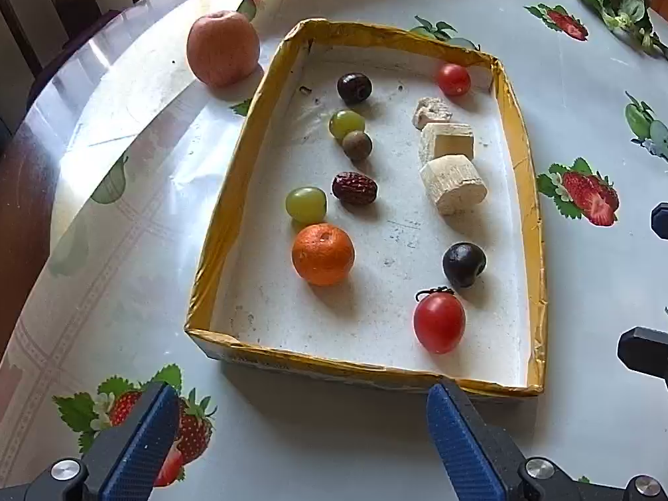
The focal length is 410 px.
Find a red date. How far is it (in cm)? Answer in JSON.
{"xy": [354, 188], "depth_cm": 25.9}
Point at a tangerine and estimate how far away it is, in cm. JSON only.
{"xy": [323, 255], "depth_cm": 22.2}
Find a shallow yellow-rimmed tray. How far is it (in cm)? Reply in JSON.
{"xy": [227, 215], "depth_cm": 23.0}
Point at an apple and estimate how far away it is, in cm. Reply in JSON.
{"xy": [223, 47], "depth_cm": 30.8}
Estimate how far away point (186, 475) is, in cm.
20.5
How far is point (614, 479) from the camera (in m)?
0.169
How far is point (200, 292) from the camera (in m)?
0.202
